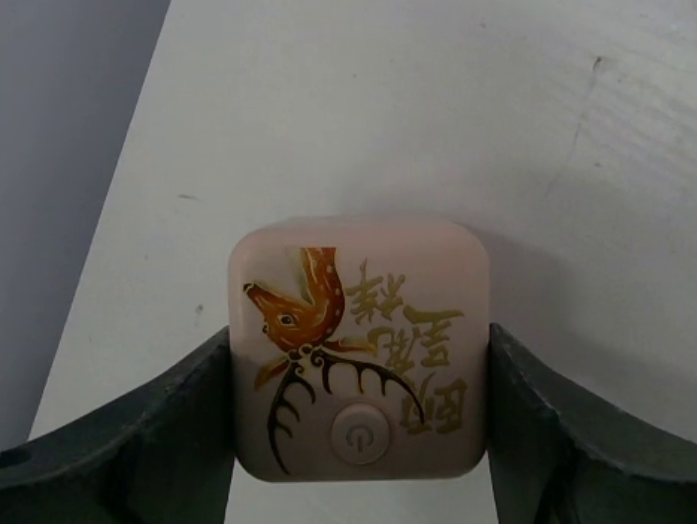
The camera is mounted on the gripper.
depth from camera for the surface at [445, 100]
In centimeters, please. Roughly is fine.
18 centimeters or so.

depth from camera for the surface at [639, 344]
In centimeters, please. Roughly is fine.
15 centimeters or so.

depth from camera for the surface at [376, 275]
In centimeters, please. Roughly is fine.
12 centimeters or so.

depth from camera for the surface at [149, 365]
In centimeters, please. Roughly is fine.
28 centimeters or so.

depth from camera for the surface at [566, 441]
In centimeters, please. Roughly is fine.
8 centimeters or so.

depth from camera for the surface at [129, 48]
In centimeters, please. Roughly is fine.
29 centimeters or so.

